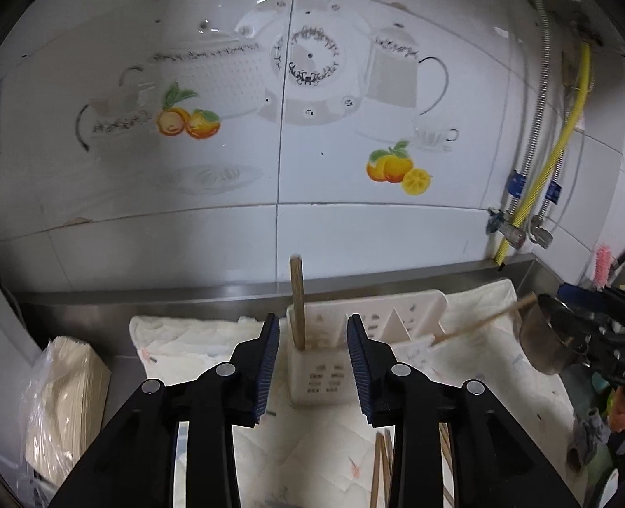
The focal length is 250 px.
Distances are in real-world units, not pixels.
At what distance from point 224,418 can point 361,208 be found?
0.282 metres

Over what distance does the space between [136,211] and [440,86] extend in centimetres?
38.6

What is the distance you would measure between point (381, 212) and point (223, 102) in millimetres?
228

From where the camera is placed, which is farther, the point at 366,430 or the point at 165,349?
the point at 165,349

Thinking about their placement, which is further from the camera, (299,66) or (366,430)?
(366,430)

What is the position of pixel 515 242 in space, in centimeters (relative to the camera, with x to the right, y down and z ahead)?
(34.4, -2.0, 32.8)

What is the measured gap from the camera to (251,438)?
0.246 m

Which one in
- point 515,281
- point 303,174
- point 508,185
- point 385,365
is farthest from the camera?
point 515,281

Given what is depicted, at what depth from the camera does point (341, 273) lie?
0.357 meters

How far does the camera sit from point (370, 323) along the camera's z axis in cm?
29.5

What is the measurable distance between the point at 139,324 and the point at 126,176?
0.179 metres

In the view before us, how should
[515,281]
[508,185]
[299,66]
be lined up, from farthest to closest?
[515,281]
[508,185]
[299,66]

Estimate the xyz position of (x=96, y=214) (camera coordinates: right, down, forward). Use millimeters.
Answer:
(-256, -48, 216)

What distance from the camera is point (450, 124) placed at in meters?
0.263

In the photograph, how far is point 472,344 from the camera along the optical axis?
38.9 centimetres

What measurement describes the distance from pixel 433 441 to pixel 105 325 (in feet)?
1.327

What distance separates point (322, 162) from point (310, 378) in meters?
0.229

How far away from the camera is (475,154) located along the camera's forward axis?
0.971 feet

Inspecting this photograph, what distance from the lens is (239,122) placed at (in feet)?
0.711

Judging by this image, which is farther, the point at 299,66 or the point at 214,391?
the point at 299,66

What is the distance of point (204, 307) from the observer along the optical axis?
0.292 metres

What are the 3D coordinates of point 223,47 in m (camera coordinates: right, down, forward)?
(-0.083, -0.193, 0.167)

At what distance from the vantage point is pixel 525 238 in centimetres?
32.2
